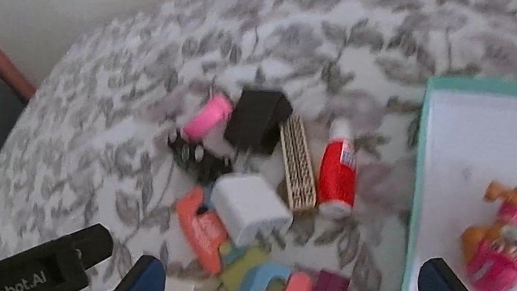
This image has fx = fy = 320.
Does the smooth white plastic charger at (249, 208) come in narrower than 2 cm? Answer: No.
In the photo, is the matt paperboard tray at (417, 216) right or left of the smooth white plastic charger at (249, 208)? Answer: right
